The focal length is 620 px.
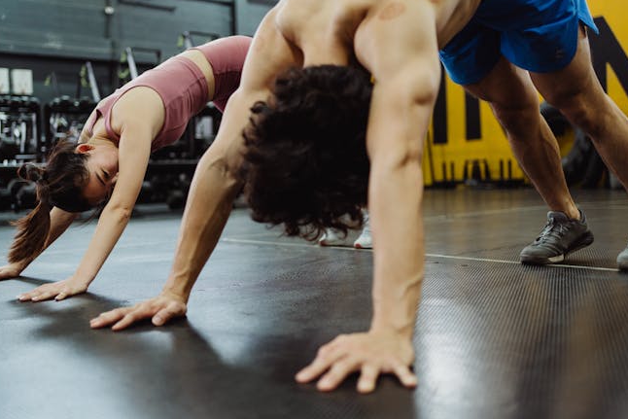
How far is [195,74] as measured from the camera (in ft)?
7.19

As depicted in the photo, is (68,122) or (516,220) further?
(68,122)

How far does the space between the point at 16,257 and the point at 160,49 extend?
21.3ft

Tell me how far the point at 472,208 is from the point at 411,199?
361cm

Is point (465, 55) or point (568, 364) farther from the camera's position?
point (465, 55)

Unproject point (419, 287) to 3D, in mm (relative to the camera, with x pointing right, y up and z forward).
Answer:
(154, -113, 912)

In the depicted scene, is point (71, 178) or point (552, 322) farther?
point (71, 178)

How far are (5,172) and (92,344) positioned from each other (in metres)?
3.86

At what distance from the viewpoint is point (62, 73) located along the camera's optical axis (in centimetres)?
732

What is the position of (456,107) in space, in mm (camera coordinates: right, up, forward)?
(1825, 1310, 7967)

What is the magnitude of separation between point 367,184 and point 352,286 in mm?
621

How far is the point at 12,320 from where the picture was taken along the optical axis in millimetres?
1302

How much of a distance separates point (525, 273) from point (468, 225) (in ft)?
4.98

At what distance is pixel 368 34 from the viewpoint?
953 mm

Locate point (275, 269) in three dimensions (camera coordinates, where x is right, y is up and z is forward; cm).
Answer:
(-12, -19, 191)

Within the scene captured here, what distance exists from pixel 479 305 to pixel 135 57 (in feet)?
23.3

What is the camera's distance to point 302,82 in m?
0.94

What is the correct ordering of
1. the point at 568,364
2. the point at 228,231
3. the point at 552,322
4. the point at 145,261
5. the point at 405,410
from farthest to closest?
the point at 228,231 → the point at 145,261 → the point at 552,322 → the point at 568,364 → the point at 405,410

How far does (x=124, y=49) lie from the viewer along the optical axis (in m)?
7.55

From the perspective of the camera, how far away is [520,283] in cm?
156

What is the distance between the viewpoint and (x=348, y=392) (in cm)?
82

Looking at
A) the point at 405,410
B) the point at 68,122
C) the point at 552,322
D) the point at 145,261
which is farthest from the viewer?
the point at 68,122

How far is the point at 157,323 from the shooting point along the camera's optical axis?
1.19m
